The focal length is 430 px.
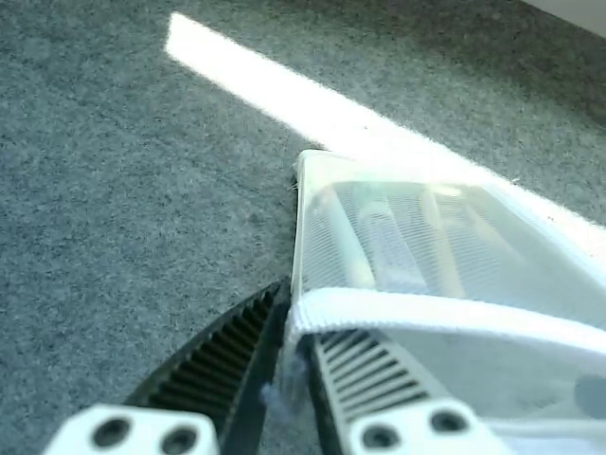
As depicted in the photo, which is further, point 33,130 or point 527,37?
point 527,37

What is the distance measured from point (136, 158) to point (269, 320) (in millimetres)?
217

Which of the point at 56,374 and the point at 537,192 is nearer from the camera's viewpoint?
the point at 56,374

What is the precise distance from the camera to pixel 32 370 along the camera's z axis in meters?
0.239

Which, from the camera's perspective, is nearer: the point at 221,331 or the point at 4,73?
the point at 221,331

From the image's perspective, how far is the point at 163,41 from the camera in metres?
0.335

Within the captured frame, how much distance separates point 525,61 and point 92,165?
1.140 ft

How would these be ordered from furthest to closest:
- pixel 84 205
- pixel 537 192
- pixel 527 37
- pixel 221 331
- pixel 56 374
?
1. pixel 527 37
2. pixel 537 192
3. pixel 84 205
4. pixel 56 374
5. pixel 221 331

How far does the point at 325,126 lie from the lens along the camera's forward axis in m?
0.316

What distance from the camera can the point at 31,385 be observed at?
236 mm

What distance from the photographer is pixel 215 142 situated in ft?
0.996

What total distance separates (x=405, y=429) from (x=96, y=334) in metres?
0.225

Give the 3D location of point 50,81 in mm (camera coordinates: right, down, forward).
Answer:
(-184, -108, 313)

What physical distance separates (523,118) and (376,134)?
11.9 cm

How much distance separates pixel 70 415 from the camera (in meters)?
0.232

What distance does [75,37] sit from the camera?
1.081ft

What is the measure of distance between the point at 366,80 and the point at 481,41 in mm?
111

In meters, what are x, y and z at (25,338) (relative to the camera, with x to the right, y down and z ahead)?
(-0.159, 0.063, 0.244)

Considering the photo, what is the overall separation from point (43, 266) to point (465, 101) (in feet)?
1.046

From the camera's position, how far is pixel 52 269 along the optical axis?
0.261m

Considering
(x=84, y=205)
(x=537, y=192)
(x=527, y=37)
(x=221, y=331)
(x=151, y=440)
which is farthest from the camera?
(x=527, y=37)

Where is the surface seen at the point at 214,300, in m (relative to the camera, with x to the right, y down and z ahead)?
(-0.054, 0.044, 0.261)

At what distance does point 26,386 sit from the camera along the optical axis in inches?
9.26
